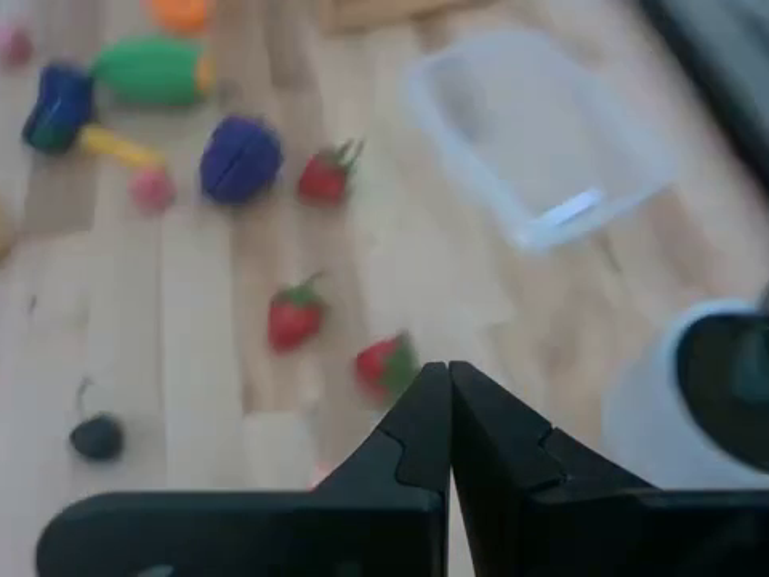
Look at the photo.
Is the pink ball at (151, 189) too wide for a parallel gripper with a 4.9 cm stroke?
No
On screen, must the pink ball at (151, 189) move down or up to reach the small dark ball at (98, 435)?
Down
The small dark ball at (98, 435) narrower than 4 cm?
Yes
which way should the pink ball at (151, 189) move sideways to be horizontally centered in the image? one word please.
Right
